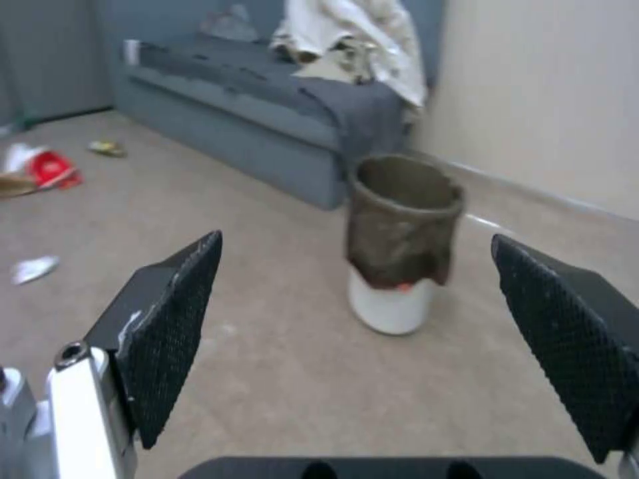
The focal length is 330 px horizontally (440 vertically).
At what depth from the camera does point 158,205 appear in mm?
1050

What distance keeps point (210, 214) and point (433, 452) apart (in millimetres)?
802

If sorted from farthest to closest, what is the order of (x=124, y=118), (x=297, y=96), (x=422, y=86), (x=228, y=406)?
(x=124, y=118), (x=422, y=86), (x=297, y=96), (x=228, y=406)

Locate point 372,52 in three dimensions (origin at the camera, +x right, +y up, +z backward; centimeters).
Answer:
(20.3, 54.6, -123.2)

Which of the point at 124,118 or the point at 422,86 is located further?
the point at 124,118

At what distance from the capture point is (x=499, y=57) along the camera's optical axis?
133.0 cm

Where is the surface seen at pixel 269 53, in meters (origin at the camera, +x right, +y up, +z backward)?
(-0.225, 0.645, -1.465)

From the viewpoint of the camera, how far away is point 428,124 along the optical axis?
61.30 inches

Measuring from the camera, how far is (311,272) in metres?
0.869

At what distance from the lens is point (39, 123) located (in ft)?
4.898

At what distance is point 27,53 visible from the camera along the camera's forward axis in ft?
4.594

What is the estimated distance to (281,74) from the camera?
115.9 centimetres

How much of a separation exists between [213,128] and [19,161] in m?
0.650

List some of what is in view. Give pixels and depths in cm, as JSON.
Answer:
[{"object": "bin", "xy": [402, 242], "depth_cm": 62.1}]

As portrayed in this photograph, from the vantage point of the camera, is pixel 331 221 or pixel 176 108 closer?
pixel 331 221

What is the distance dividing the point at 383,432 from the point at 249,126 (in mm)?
934

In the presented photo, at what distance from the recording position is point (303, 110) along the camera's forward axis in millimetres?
1033

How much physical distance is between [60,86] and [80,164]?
563 mm
